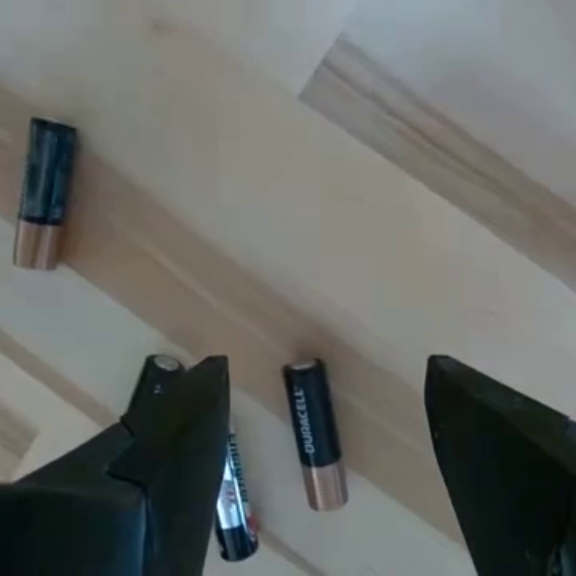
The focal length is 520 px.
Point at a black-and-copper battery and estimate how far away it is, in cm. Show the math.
Location: (53, 136)
Edges: (36, 267), (54, 121)
Apparent span = √((54 - 36)² + (267 - 121)²) = 147 px
True span ≈ 4.9 cm
Distance from the camera = focal length · true span / apparent span = 520 · 4.9 / 147 = 17.3 cm
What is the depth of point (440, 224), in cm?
16.1
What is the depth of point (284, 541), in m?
0.188
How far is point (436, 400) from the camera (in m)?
0.100
